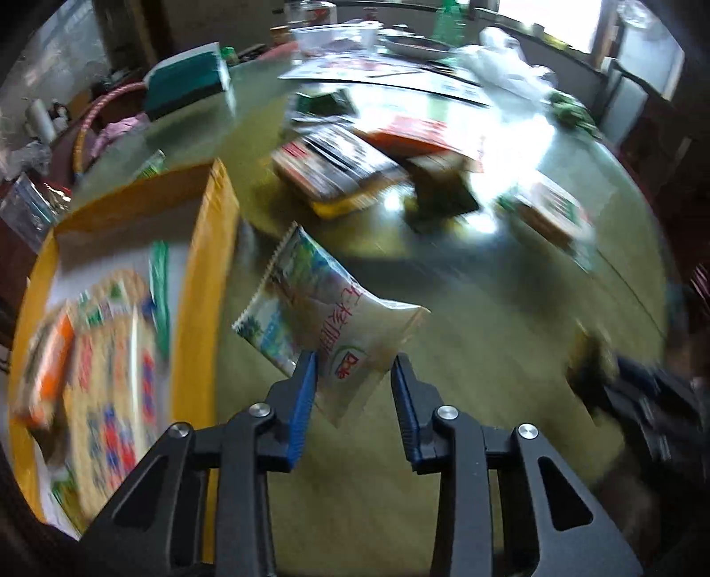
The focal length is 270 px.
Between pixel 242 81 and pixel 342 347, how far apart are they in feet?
1.65

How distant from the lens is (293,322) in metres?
0.13

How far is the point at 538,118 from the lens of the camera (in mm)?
301

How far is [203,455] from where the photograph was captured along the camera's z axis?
6.2 cm

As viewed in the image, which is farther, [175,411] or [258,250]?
[258,250]

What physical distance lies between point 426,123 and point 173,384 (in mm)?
267

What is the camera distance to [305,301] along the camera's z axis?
12.4 cm

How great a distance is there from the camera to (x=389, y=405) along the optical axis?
0.15 metres

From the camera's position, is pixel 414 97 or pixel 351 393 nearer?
pixel 351 393

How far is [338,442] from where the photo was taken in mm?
145

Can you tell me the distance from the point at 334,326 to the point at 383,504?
0.12 meters

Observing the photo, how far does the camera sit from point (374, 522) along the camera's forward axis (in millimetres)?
121

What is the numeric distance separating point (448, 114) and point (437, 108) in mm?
19

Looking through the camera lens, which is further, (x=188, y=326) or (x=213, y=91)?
(x=213, y=91)

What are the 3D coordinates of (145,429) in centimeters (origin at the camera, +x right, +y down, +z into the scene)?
(-8.5, 5.6, 7.8)

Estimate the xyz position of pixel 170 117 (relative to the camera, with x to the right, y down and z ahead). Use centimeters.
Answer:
(-30.4, -29.2, 30.8)

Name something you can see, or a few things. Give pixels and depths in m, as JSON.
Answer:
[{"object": "tabletop", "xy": [488, 355], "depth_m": 0.166}, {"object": "yellow box", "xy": [200, 285], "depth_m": 0.122}, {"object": "white Dole snack packet", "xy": [330, 326], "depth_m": 0.116}]

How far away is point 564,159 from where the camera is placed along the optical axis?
0.845 feet
